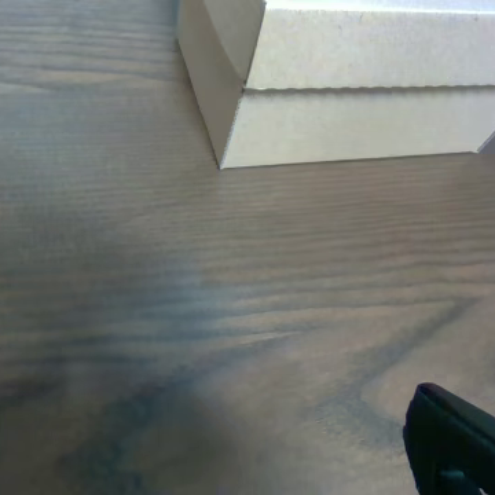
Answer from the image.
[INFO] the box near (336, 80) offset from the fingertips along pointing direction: 16.1 centimeters
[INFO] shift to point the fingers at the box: right by 6.8 centimeters / up by 5.0 centimeters
